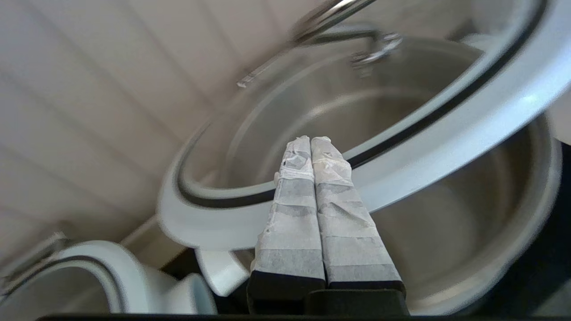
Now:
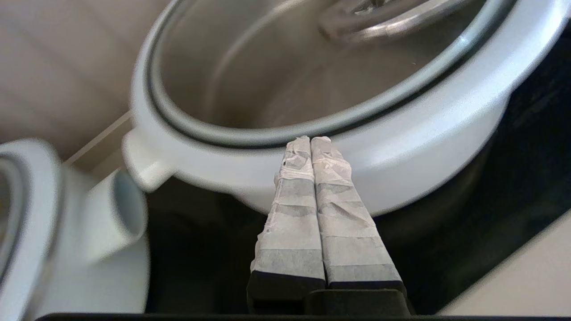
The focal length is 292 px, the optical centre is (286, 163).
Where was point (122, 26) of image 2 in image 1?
[179, 130]
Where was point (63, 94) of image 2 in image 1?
[125, 187]
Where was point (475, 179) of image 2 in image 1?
[501, 288]
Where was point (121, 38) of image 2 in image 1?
[177, 139]
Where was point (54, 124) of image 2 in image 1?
[114, 212]
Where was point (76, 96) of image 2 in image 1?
[135, 188]
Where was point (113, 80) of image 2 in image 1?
[167, 172]
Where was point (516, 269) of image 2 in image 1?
out of view
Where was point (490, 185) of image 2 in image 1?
[514, 294]
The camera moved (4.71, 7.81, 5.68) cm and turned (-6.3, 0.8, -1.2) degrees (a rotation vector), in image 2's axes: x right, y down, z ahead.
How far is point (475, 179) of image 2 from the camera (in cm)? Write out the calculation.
In image 1: (501, 288)
Lens distortion: small
Corrected for the turn = (501, 288) rotated by (6.3, -0.8, 1.2) degrees = (484, 255)
Disparity in y = 255 - 179 = 76 px
Pixels from centre = 255 - 163 = 92 px
Depth = (focal length * move down - pixels from centre * move ahead) / disparity = (292 * 7.81 - 92 * 5.68) / 76 = (2280.52 - 522.56) / 76 = 1757.96 / 76 = 23.1 cm
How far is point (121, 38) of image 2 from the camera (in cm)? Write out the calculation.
In image 1: (177, 139)
Lens distortion: small
Corrected for the turn = (177, 139) rotated by (6.3, -0.8, 1.2) degrees = (171, 104)
Disparity in y = 104 - 38 = 66 px
Pixels from centre = 104 - 163 = -59 px
Depth = (focal length * move down - pixels from centre * move ahead) / disparity = (292 * 7.81 - (-59) * 5.68) / 66 = (2280.52 - (-335.12)) / 66 = 2615.64 / 66 = 39.6 cm
